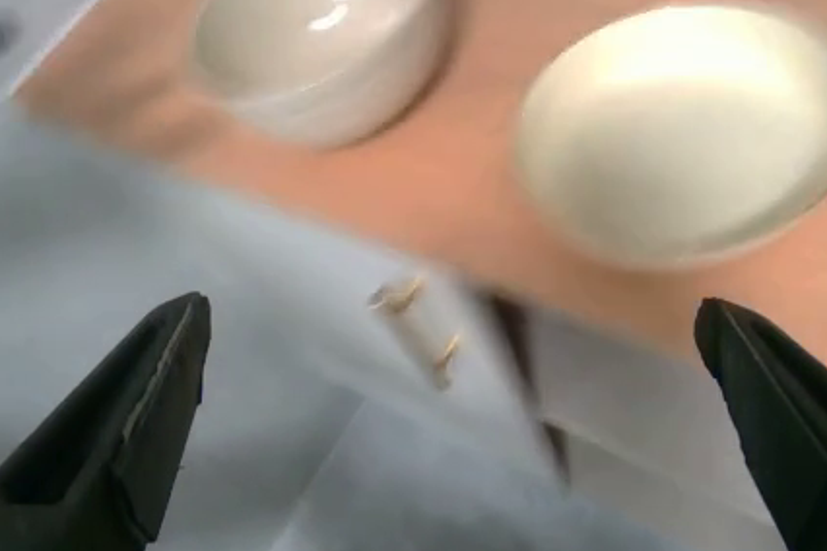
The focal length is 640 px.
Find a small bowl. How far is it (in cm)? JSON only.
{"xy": [317, 51], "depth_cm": 39.4}
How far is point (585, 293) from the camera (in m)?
0.262
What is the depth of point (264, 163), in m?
0.357
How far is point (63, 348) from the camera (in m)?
0.672
